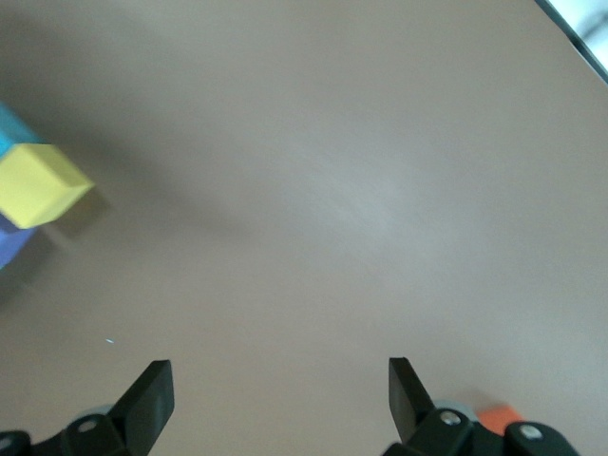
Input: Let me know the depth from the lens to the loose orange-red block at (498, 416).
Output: Approximately 21.9 inches.
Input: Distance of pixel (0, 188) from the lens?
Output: That's 13.7 inches.
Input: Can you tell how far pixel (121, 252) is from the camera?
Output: Roughly 17.5 inches from the viewpoint.
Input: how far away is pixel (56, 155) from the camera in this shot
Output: Approximately 15.5 inches.
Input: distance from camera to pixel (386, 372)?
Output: Somewhere near 21.0 inches.
